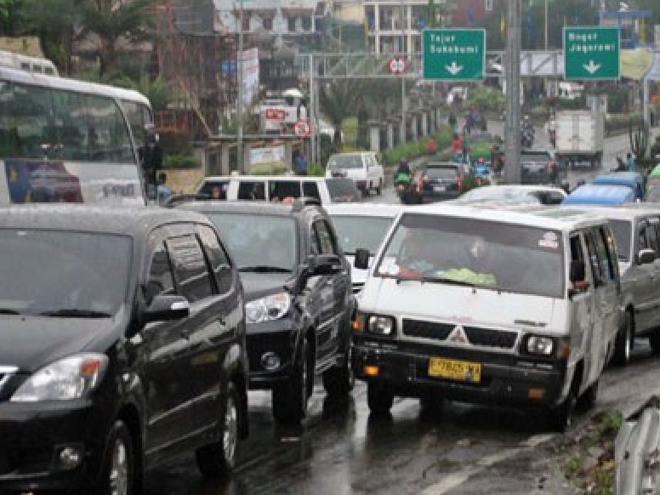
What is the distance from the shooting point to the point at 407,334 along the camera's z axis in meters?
15.1

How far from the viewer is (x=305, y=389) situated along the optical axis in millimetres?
15238

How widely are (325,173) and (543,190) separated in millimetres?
30587

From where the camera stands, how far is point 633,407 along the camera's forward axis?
16.9 m

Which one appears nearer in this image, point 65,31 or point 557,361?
point 557,361

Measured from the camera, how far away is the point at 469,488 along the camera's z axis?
39.9 feet

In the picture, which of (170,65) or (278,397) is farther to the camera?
(170,65)

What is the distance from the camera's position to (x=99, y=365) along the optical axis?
387 inches

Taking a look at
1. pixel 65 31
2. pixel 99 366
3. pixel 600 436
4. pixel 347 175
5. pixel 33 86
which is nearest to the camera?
pixel 99 366

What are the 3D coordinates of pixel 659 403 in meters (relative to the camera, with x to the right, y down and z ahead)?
(2.10, 0.99, 11.98)

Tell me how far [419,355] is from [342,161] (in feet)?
182

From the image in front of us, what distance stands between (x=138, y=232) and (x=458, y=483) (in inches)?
114

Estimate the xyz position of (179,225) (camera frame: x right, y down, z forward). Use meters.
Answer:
(-0.94, -0.14, 11.84)

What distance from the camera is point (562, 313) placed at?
15.1 m

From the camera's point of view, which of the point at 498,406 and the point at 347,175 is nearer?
the point at 498,406

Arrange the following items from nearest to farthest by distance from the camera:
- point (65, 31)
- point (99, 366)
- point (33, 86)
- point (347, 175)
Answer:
point (99, 366) → point (33, 86) → point (65, 31) → point (347, 175)

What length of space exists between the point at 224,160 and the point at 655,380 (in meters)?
49.3

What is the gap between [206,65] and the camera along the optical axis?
253ft

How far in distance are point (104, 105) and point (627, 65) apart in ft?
175

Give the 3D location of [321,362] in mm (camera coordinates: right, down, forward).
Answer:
(-69, 989, 16198)

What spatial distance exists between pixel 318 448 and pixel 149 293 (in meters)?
3.45

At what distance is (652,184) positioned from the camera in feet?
176

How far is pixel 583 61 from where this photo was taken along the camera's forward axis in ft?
219
